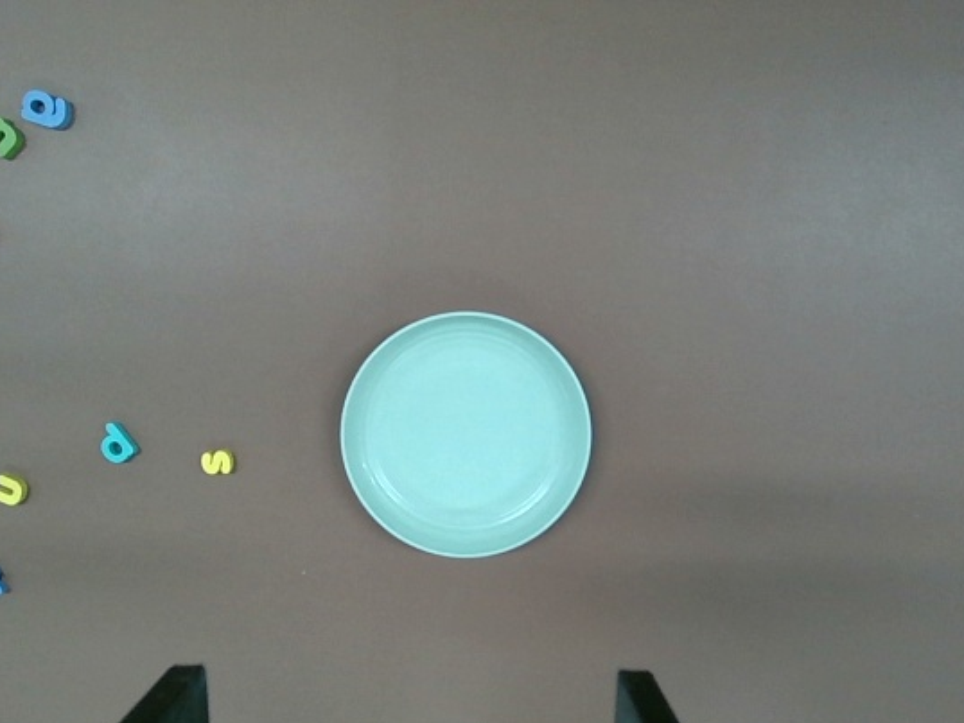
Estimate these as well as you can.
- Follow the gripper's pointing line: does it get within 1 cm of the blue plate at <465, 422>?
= Nope
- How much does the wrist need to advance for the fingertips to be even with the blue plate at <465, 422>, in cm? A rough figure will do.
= 41
